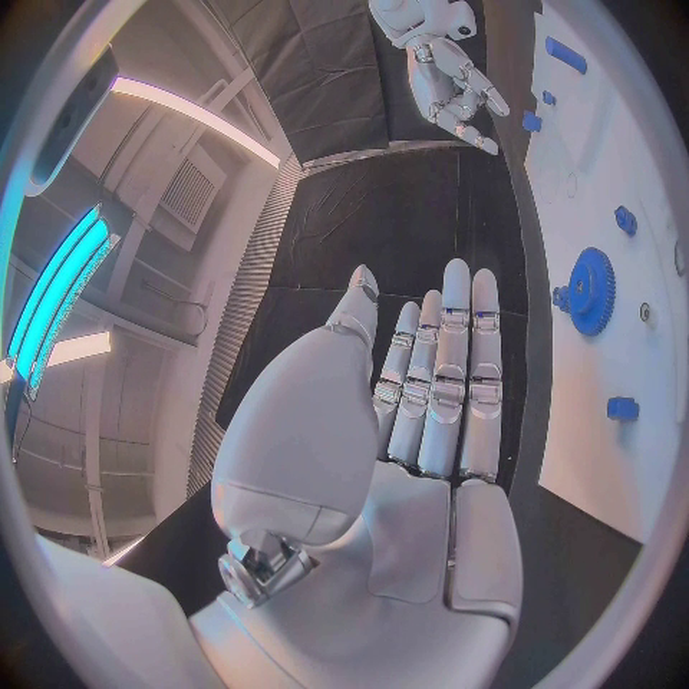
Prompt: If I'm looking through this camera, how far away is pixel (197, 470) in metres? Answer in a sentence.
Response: Seen from the camera, pixel (197, 470) lies at a depth of 1.085 meters.

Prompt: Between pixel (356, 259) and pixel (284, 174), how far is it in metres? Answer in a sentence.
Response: Going straight from pixel (284, 174) to pixel (356, 259) covers 1.213 meters.

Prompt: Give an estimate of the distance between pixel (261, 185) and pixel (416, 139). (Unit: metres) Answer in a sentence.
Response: Pixel (261, 185) and pixel (416, 139) are 1.411 meters apart.

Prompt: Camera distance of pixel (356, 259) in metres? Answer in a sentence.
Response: The picture puts pixel (356, 259) at a depth of 0.856 meters.

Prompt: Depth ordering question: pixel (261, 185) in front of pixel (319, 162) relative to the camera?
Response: no

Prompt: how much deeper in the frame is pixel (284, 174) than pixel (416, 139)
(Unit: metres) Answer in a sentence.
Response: Pixel (284, 174) is more remote from the camera than pixel (416, 139) by 0.496 meters.

